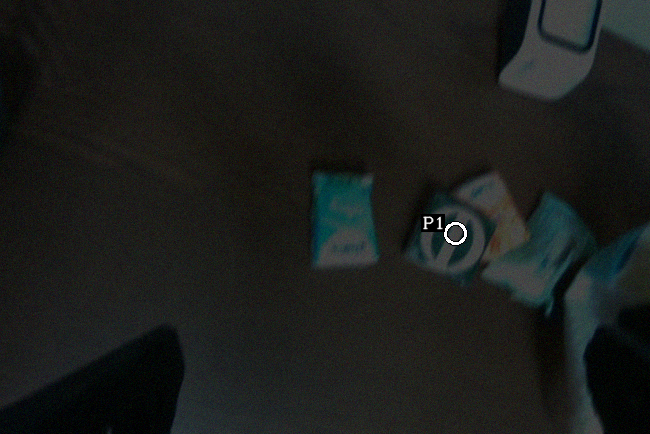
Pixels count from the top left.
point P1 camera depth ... 14.1 in
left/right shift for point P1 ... Right by 2.5 in
